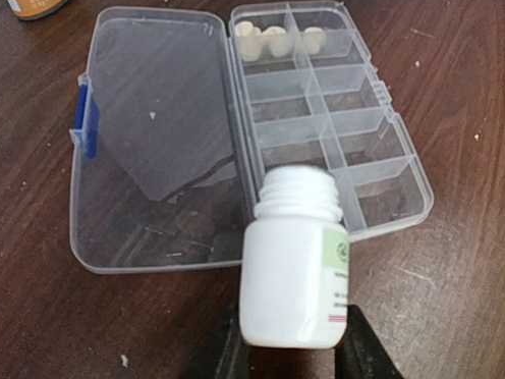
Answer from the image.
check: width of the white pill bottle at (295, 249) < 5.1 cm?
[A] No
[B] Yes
B
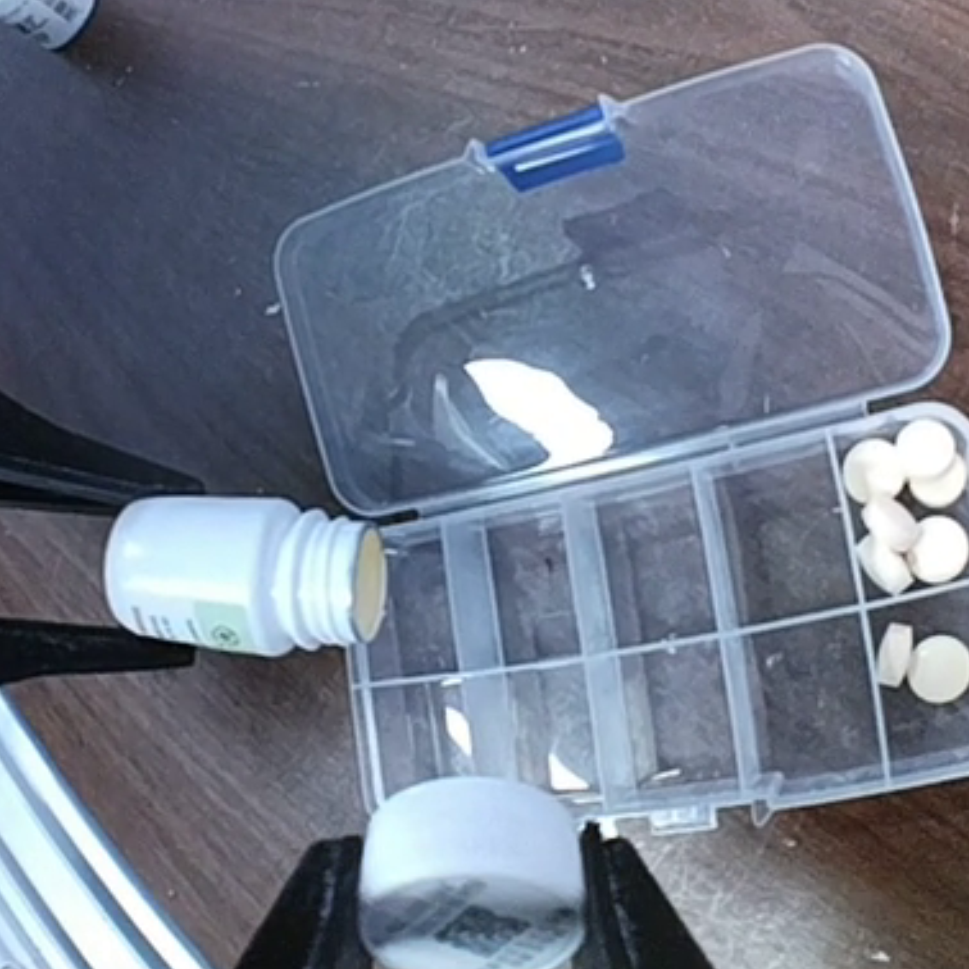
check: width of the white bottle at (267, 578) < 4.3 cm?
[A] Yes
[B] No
A
